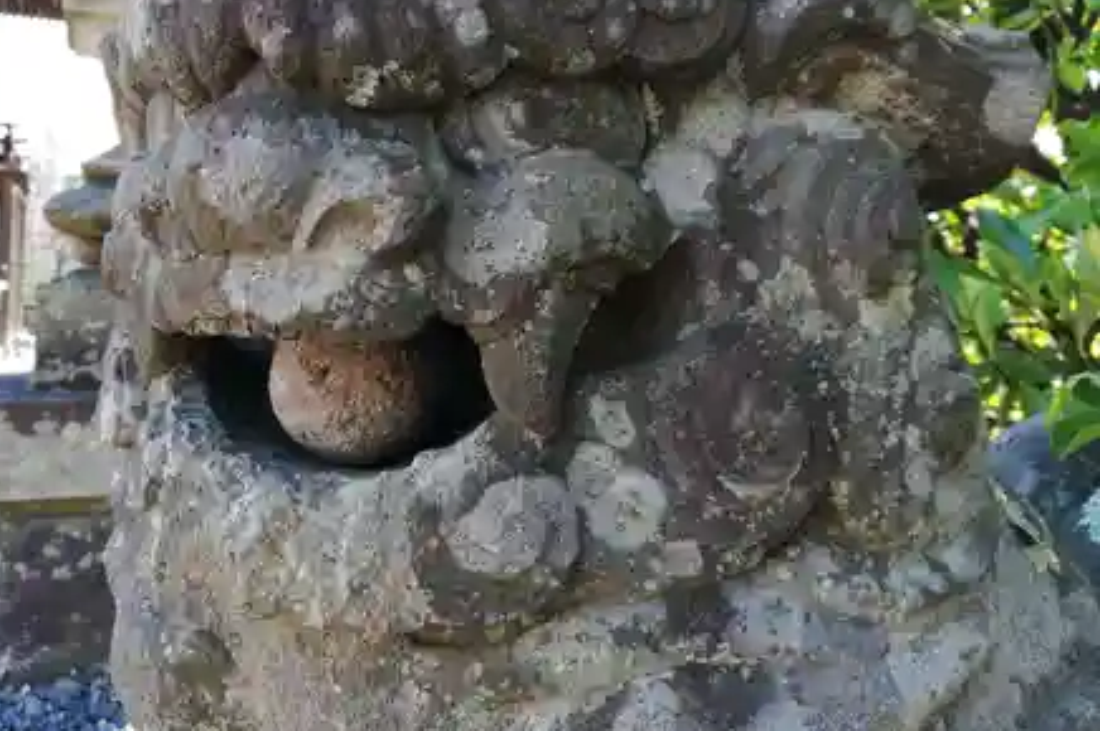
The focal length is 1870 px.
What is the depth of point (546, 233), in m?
2.182
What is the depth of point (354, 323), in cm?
218.5
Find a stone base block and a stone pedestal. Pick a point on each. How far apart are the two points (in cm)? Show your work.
Stone base block: at (31, 593), depth ≈ 402.9 cm
Stone pedestal: at (44, 485), depth ≈ 400.2 cm
Gap in the image plane ≈ 24.0 cm
Depth gap = 402.9 - 400.2 = 2.7 cm
Total distance = sqrt(gap in the image plane^2 + depth gap^2) = sqrt(24.0^2 + 2.7^2) = 24.2 cm
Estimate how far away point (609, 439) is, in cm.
223.1
